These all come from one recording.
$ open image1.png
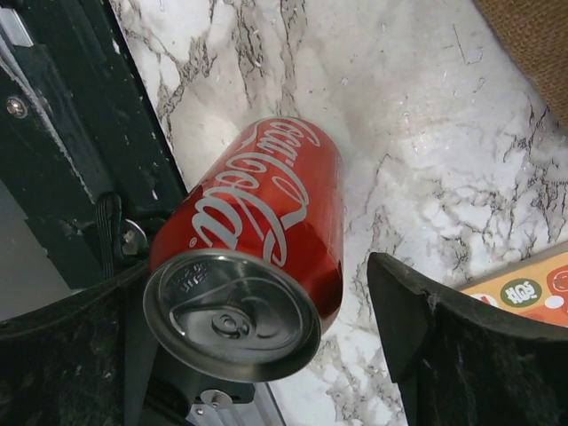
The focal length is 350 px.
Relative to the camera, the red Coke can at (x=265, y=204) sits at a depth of 102 mm.
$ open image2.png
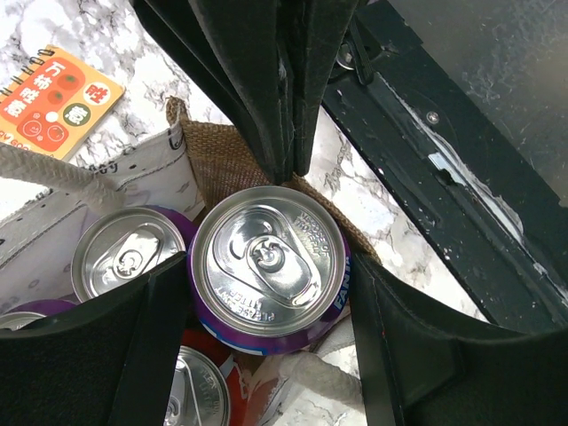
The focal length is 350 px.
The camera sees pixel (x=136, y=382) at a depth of 89 mm.
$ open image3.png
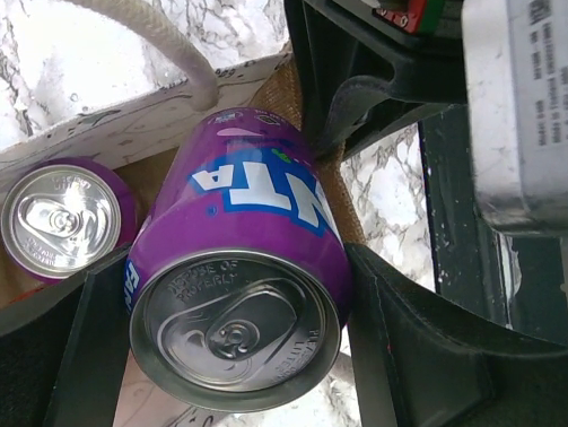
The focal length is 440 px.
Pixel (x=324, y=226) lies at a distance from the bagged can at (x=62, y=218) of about 143 mm.
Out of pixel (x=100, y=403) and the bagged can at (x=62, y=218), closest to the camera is pixel (x=100, y=403).
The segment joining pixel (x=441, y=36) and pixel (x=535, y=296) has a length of 377 mm.
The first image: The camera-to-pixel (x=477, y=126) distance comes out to 173 mm.
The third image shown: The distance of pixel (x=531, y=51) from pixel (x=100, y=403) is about 113 mm.
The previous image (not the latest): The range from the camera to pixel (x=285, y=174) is 134 mm.
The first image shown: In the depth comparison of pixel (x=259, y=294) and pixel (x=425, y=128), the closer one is pixel (x=259, y=294).
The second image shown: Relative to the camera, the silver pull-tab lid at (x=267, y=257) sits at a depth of 121 mm.
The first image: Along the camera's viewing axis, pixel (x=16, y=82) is 194 mm out.
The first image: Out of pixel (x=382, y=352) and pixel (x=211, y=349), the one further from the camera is pixel (x=382, y=352).
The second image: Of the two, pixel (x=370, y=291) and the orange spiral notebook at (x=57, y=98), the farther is the orange spiral notebook at (x=57, y=98).
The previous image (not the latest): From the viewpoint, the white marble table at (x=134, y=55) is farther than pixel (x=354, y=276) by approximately 195 mm.
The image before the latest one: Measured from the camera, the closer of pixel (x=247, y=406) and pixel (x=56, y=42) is pixel (x=247, y=406).
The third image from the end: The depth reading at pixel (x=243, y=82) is 179 mm.
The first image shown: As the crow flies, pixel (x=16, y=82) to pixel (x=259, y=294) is 200 mm.
